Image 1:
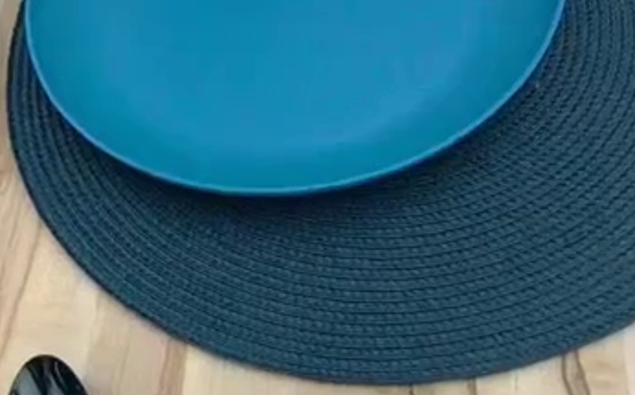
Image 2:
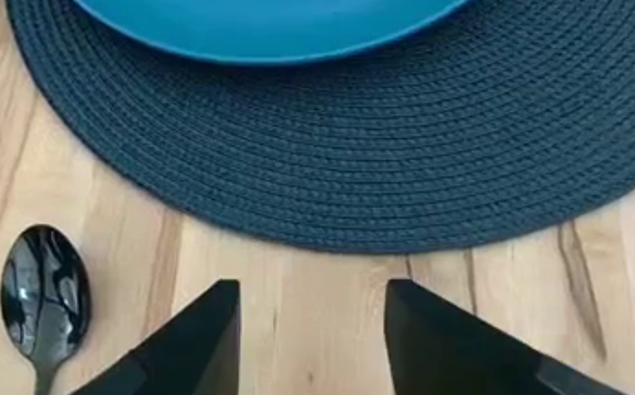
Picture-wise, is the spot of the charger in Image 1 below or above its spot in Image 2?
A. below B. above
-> A
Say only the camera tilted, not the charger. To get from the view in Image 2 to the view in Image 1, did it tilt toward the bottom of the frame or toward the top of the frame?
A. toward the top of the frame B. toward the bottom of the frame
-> A
